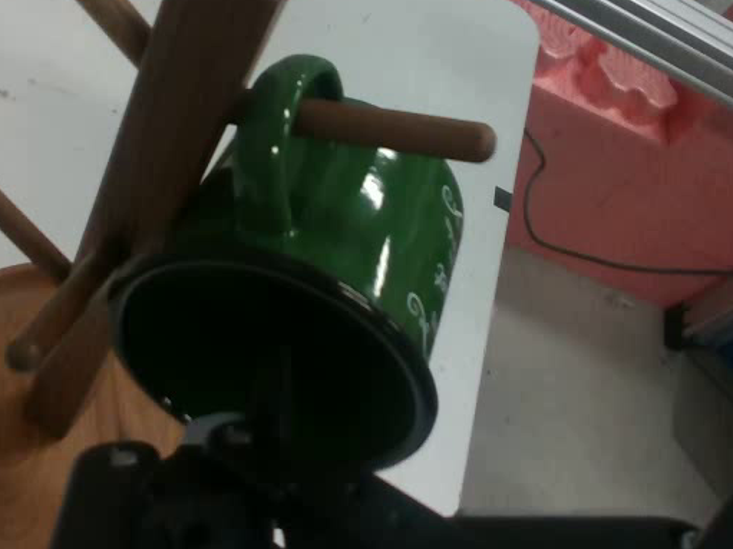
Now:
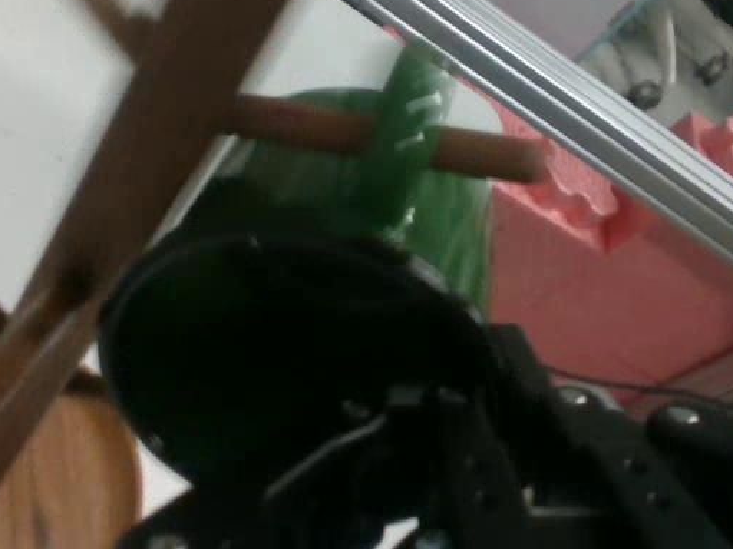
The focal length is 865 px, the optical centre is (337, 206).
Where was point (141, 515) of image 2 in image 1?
hidden
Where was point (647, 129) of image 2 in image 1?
[699, 17]
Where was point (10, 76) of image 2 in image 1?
[61, 40]
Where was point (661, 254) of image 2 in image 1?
[725, 142]
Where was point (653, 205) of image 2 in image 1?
[710, 94]
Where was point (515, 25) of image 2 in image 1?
out of view
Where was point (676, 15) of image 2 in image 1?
out of view
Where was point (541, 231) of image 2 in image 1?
[599, 131]
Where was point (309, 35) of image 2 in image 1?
out of view
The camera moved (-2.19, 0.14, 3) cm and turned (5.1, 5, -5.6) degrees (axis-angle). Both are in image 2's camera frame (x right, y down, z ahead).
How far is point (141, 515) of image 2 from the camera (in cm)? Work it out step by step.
Same point in image 1: hidden, so can't triangulate
Depth ≈ 40.4 cm
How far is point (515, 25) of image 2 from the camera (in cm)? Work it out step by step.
Same point in image 1: out of view, so can't triangulate
Depth ≈ 93.3 cm
